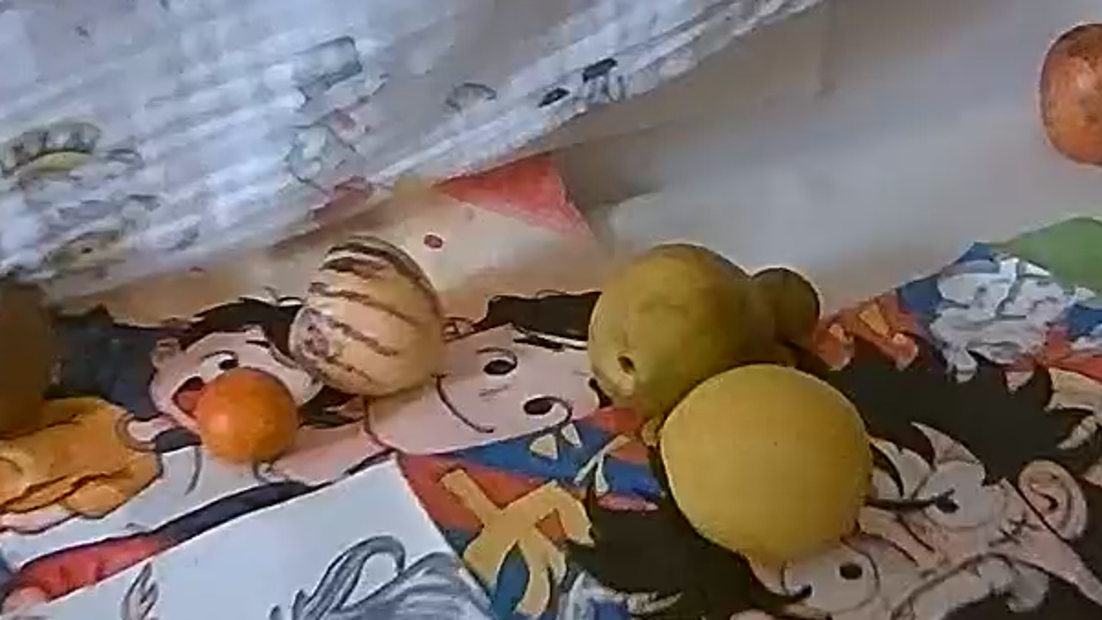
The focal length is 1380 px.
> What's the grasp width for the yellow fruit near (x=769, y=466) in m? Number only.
0.057
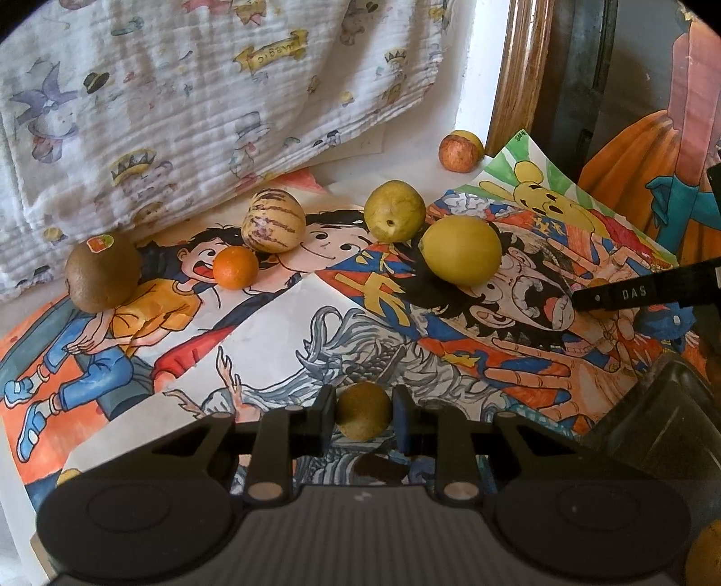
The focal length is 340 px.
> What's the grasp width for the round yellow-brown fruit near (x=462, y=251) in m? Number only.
0.059
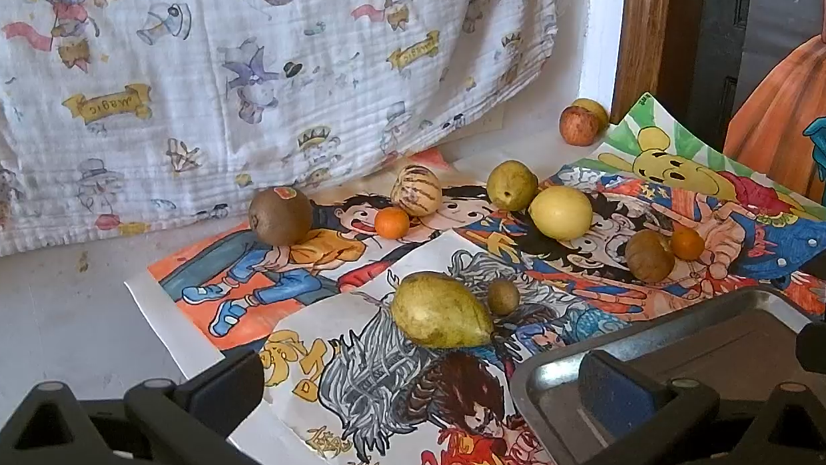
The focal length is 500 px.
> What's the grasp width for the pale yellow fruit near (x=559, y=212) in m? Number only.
0.064
